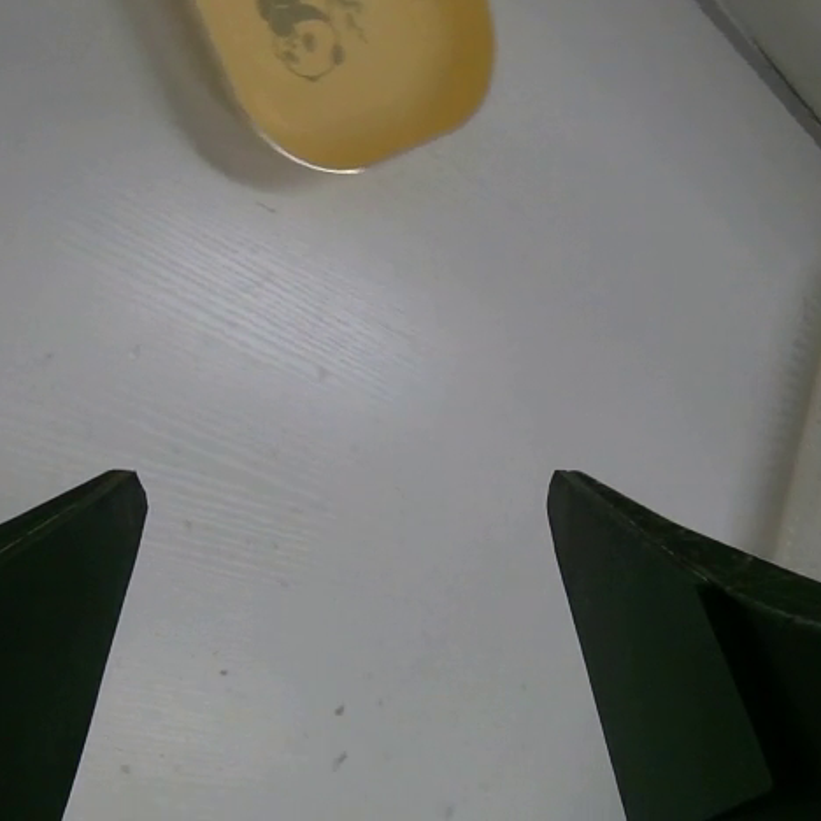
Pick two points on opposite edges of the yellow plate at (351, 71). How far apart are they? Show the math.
Actual size ≈ 12.4 cm
Opposite edges: (225, 75), (490, 75)
Size in pixels = 490 − 225 = 265 px
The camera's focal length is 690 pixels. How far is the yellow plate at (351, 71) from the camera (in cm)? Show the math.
Depth = focal length × actual size ÷ size in pixels = 690 × 12.4 ÷ 265 = 32.3 cm
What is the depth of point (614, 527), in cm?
11.3
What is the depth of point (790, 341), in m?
0.53
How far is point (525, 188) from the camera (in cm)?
38.4
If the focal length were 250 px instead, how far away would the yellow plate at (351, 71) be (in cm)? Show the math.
Depth = focal length × actual size ÷ size in pixels = 250 × 12.4 ÷ 265 = 11.7 cm
